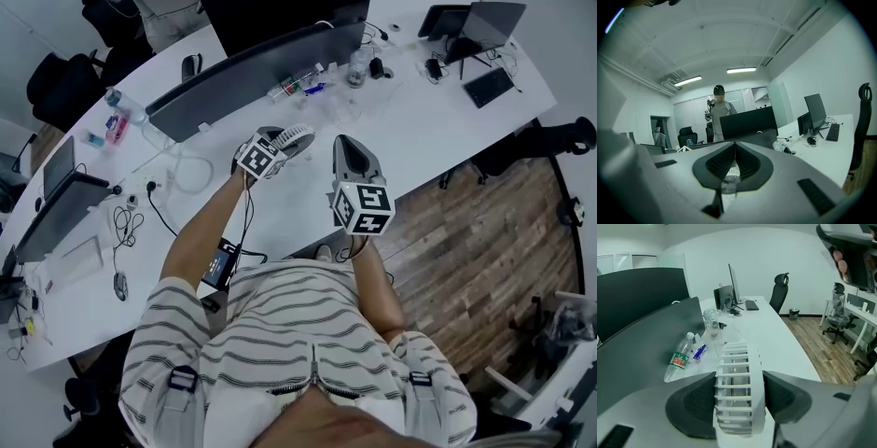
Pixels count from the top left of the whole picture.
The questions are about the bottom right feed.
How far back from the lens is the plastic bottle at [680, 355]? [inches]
11.8 inches.

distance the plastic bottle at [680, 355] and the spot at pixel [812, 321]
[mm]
3105 millimeters.

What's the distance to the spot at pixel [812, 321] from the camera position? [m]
2.160 meters.

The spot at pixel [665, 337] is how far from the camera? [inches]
11.1 inches.

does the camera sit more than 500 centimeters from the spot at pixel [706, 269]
No.

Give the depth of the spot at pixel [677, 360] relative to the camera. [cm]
28.4 centimeters.

